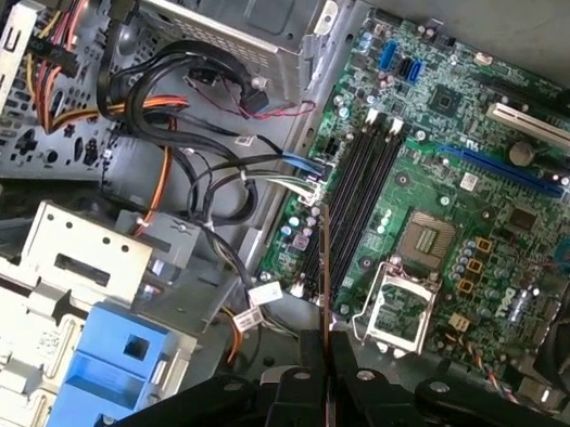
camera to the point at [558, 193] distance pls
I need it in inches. 13.5
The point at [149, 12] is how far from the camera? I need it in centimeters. 25.8
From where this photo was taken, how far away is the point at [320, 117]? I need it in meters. 0.358
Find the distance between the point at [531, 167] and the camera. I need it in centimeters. 34.7
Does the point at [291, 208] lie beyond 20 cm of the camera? yes
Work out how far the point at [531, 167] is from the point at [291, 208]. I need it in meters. 0.201
